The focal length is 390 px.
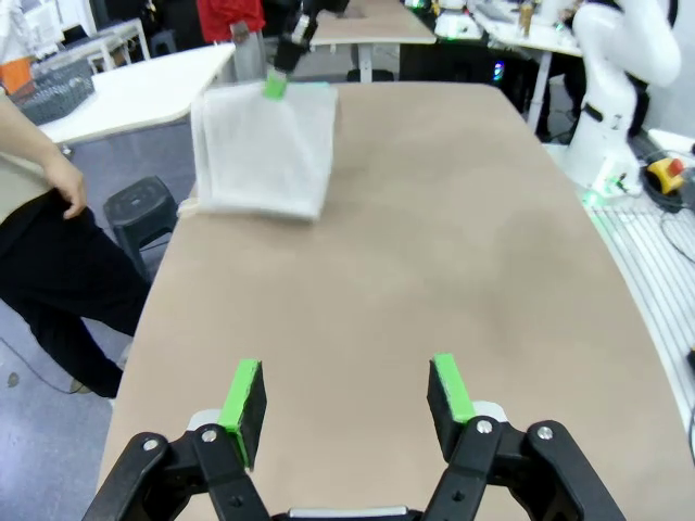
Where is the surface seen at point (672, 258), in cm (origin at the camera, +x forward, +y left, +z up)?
(62.6, -68.8, 1.9)

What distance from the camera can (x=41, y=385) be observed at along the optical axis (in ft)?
4.16

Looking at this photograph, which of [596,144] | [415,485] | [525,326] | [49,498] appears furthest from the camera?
[49,498]

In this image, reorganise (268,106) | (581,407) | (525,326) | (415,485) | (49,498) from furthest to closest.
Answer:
(49,498)
(268,106)
(525,326)
(581,407)
(415,485)

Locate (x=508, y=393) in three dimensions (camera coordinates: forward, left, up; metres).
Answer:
(0.340, -0.154, -0.119)

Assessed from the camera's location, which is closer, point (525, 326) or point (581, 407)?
point (581, 407)

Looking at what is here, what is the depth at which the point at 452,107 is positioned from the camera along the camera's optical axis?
2.398 ft

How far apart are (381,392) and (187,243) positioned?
0.32 m

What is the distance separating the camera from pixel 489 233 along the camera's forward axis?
48.4 centimetres

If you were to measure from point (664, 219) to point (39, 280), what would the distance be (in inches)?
56.22

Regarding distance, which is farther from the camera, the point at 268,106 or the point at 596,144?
the point at 596,144

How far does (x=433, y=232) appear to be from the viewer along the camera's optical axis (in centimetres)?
48.9

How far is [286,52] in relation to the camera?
358 mm

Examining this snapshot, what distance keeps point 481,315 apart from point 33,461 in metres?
1.66

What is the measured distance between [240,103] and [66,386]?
148.7 centimetres

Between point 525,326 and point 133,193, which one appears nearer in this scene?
point 525,326

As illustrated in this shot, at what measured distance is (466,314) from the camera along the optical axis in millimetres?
404

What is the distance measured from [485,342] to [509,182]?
29.2cm

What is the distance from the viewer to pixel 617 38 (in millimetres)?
508

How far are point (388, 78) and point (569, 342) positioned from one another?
206.1 centimetres

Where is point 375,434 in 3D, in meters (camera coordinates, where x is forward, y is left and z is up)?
(0.323, -0.025, -0.146)

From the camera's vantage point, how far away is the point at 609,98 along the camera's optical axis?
61.0cm

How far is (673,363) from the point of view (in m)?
0.48
